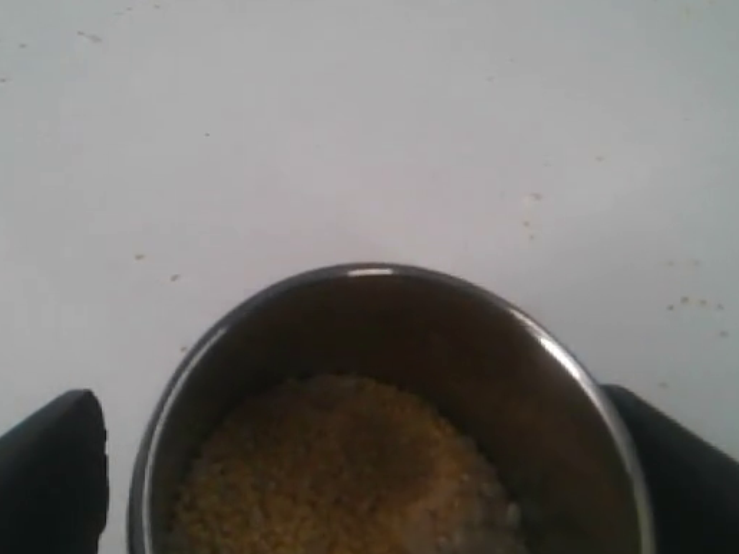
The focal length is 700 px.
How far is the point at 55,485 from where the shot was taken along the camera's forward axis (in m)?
0.097

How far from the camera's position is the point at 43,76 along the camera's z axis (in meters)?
0.224

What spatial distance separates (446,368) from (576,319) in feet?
0.287

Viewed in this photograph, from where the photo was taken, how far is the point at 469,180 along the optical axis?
0.229m

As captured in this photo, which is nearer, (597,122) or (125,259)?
(125,259)

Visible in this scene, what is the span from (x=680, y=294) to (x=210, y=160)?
147mm

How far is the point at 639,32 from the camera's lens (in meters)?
0.290

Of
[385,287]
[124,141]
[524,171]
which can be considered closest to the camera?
[385,287]

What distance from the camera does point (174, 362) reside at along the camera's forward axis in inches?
6.98

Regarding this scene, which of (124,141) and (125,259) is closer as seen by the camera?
(125,259)

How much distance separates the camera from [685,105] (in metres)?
0.268

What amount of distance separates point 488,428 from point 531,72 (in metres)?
0.174

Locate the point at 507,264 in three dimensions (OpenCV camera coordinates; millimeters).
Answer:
(41, -4, 212)

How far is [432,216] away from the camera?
0.716 ft

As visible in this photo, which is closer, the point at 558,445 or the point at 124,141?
the point at 558,445

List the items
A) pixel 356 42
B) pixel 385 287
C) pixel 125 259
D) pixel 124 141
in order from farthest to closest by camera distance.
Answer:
1. pixel 356 42
2. pixel 124 141
3. pixel 125 259
4. pixel 385 287

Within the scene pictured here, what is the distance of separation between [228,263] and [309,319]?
3.25 inches

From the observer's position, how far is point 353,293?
0.117 m

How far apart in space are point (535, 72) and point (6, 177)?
0.186 metres

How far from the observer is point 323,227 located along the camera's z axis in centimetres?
20.9

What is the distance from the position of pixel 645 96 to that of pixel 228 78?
15.3 cm

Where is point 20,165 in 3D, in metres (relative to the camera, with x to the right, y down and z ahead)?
(-0.103, -0.033, 0.204)

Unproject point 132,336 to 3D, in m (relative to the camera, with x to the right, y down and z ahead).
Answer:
(-0.061, 0.015, 0.180)
